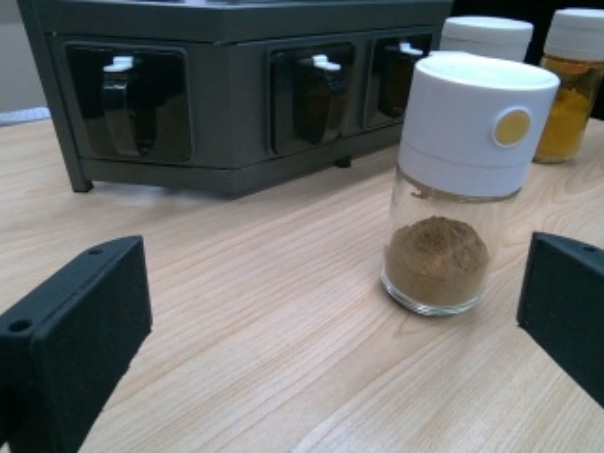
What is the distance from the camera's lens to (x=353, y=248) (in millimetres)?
290

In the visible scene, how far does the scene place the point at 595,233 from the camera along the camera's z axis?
1.061ft

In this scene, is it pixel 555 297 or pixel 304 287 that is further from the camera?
pixel 304 287

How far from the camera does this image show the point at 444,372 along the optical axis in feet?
0.665

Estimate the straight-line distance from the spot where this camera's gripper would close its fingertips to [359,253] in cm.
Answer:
17.5

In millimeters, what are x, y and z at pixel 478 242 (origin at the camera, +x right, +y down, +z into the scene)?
(87, 8, 206)

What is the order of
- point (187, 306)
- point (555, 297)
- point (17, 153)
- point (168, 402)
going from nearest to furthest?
point (555, 297)
point (168, 402)
point (187, 306)
point (17, 153)

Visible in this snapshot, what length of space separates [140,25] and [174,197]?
0.132 meters

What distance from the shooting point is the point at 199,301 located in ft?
0.778

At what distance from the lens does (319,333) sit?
221 mm

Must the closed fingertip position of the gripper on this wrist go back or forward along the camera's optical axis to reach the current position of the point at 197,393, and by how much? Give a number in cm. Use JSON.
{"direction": "forward", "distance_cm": 7.4}

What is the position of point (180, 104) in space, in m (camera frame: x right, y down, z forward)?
(-0.087, -0.087, 0.290)

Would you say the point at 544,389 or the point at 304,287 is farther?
the point at 304,287

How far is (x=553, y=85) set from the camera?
172 millimetres

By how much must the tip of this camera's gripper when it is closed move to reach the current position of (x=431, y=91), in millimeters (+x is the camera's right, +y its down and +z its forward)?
(48, -65, 62)

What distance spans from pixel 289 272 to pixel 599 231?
9.85 inches

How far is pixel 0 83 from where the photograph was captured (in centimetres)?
126.6

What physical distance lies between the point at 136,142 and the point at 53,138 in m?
0.215

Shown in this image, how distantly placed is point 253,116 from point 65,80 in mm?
137

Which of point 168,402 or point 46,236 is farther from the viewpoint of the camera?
point 46,236

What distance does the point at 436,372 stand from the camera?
7.97 inches

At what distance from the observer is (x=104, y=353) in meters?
0.077

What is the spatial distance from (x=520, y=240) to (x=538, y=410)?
151 mm

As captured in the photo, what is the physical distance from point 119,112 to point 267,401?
0.211 meters

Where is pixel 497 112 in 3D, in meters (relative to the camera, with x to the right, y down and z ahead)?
(0.079, -0.046, 0.168)

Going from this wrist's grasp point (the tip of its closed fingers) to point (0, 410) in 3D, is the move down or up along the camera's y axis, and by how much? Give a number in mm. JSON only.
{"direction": "down", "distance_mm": 19}

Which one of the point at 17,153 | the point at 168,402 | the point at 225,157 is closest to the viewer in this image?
the point at 168,402
